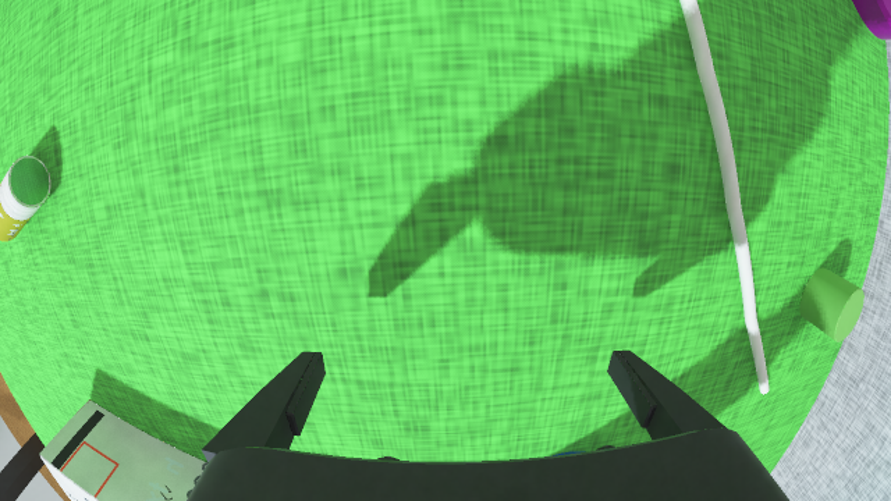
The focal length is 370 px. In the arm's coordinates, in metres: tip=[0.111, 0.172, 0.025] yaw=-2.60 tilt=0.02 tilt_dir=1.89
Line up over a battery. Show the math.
Battery: at (36, 196)
Going straight down, the gripper lands at: (466, 326)
Offset right in the image ≈ -0.193 m
Offset up in the image ≈ 0.053 m
Image right, in the arm's axes = (cos(yaw), sin(yaw)) = (cos(-2.60), sin(-2.60)) = (-0.857, -0.516)
Image up, in the arm's axes = (-sin(yaw), cos(yaw)) = (0.516, -0.857)
Move = offset right · image right + offset up · image up = -0.193 · (-0.857, -0.516) + 0.053 · (0.516, -0.857) = (0.193, 0.054) m
Goal = tip + move = (0.111, 0.172) + (0.193, 0.054) = (0.304, 0.226) m
Length of the move = √(0.193² + 0.054²) = 0.200 m
Lined up before the move (within 0.02 m)? 0.200 ≥ 0.02, so no
